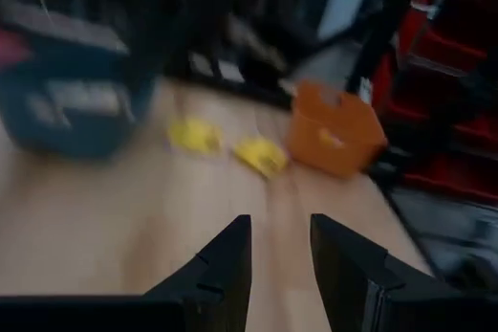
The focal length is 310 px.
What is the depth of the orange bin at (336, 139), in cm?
44.9
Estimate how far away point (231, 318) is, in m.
0.066
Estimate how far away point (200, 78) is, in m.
0.617
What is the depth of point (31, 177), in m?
0.309
